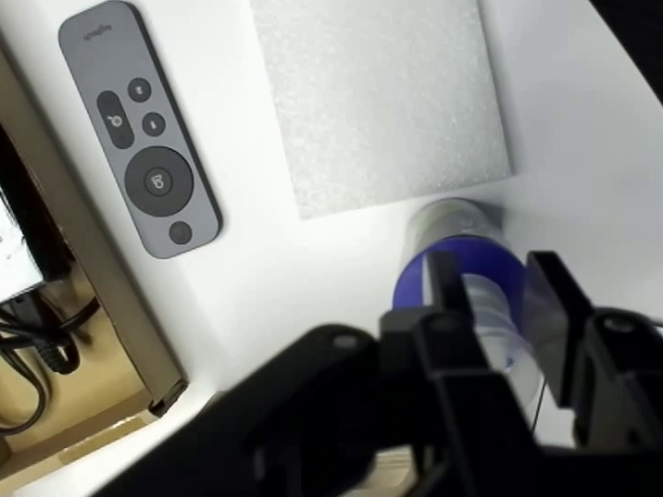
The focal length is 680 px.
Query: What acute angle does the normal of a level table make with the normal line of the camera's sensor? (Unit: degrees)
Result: 13
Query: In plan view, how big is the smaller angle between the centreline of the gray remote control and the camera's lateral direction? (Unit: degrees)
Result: 69
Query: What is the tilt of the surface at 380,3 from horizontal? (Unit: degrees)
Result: 1
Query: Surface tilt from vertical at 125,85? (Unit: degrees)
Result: 89
